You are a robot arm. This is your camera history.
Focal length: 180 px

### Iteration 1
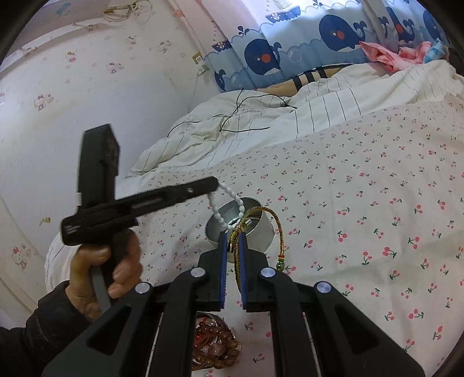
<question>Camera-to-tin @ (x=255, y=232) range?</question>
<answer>0.235 m or so.</answer>
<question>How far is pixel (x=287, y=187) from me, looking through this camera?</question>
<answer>Roughly 0.339 m.</answer>
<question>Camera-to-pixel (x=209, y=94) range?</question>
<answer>Estimated at 1.056 m.</answer>
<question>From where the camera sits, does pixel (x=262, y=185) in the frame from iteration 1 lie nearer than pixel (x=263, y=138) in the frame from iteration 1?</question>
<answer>yes</answer>
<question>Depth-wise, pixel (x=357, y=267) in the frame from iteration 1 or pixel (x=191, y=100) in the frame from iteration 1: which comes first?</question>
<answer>Pixel (x=357, y=267) in the frame from iteration 1, it seems.</answer>

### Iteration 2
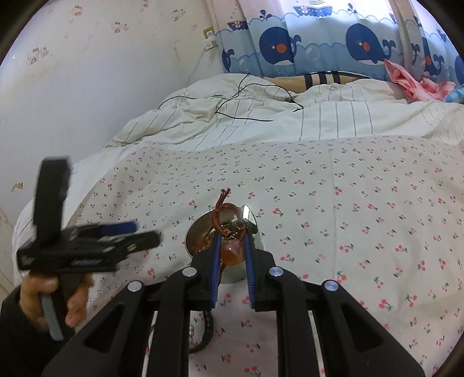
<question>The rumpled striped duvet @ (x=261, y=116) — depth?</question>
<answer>It's about 0.619 m away.</answer>
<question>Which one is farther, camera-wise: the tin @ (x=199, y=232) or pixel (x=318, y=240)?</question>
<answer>That would be the tin @ (x=199, y=232).</answer>
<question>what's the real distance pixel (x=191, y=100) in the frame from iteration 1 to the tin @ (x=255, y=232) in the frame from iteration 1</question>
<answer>It comes to 1.155 m.</answer>
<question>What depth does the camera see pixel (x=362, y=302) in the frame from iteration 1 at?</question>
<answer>I'd say 0.117 m.</answer>
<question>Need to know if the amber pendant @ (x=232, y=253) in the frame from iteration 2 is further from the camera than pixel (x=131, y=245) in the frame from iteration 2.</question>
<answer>no</answer>
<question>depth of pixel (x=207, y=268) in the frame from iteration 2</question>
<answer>0.083 m or so.</answer>
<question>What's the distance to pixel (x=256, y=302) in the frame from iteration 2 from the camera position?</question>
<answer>About 0.064 m from the camera.</answer>
